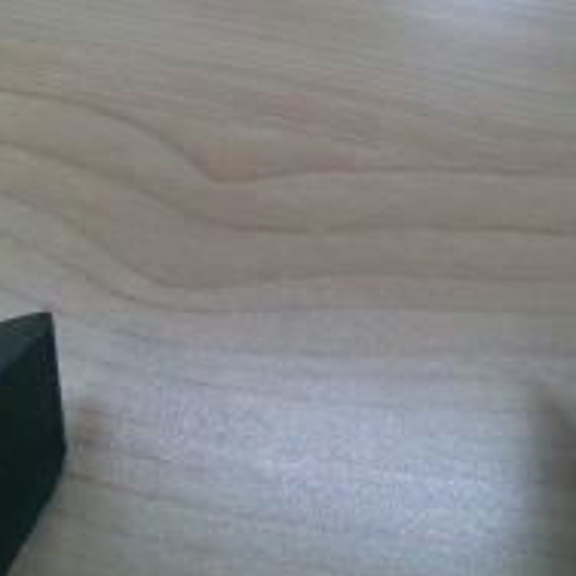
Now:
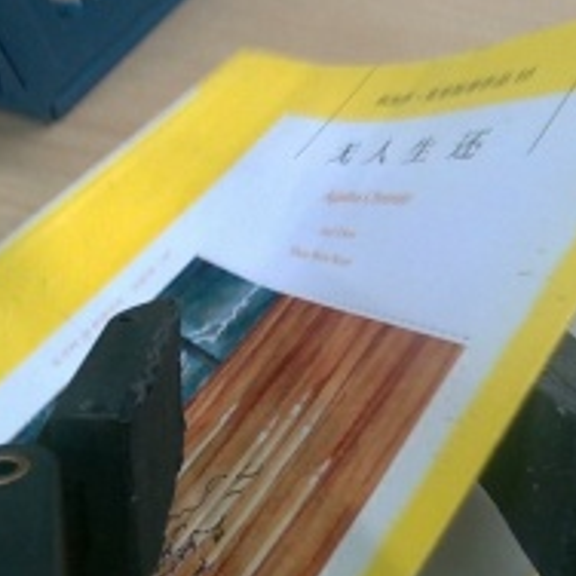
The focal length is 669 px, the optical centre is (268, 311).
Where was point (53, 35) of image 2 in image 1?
out of view
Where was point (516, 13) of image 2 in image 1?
out of view
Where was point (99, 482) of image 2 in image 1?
on the gripper
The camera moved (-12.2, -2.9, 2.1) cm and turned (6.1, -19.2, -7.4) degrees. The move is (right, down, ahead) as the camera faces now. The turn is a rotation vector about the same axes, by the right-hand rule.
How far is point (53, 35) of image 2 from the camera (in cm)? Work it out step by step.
In image 1: out of view, so can't triangulate
Estimated depth ≈ 21.8 cm
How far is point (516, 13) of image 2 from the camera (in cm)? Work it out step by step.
In image 1: out of view, so can't triangulate
Estimated depth ≈ 21.0 cm
